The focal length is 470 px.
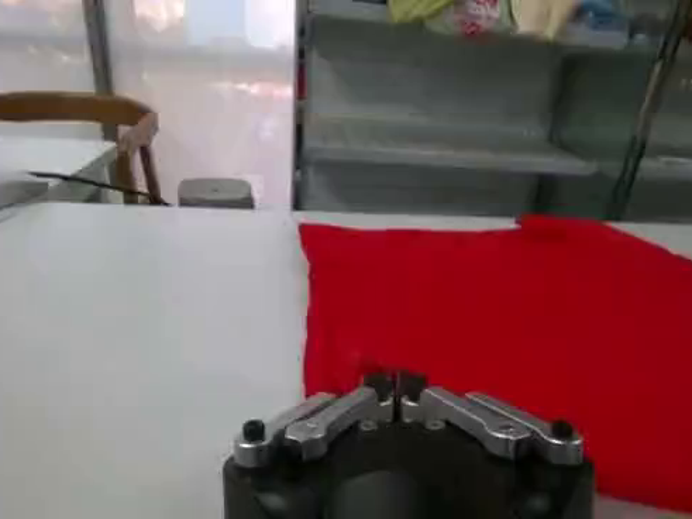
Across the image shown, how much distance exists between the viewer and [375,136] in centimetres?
144.0

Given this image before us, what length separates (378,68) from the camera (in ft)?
5.10

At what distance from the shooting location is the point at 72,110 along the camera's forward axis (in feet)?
5.11

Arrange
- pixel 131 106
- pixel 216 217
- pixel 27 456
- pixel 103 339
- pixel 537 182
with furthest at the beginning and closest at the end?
pixel 537 182 → pixel 131 106 → pixel 216 217 → pixel 103 339 → pixel 27 456

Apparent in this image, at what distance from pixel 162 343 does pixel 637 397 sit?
36.0cm

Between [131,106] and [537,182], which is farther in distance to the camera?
[537,182]

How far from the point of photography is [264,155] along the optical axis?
1857mm

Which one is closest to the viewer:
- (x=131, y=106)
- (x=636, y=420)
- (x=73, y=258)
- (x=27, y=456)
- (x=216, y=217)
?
(x=27, y=456)

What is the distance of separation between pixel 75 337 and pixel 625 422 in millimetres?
404

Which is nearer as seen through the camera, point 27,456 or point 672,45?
point 27,456

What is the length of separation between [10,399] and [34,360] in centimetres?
4.0

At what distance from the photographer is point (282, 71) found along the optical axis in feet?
5.64

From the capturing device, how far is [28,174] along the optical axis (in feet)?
2.08

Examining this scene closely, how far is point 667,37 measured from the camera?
3.802ft

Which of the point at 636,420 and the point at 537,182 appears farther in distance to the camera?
the point at 537,182

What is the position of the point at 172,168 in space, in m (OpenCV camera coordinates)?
(-0.683, -0.359, 1.867)

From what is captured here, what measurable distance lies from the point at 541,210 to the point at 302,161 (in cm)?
101.8

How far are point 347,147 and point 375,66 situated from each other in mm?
417

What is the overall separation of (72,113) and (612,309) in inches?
66.55

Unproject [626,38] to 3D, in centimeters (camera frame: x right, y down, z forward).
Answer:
(79.0, -62.1, 127.4)

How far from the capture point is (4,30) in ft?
5.35

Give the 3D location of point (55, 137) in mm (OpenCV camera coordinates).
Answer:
(-1045, -439, 1714)

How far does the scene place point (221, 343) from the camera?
14.52 inches
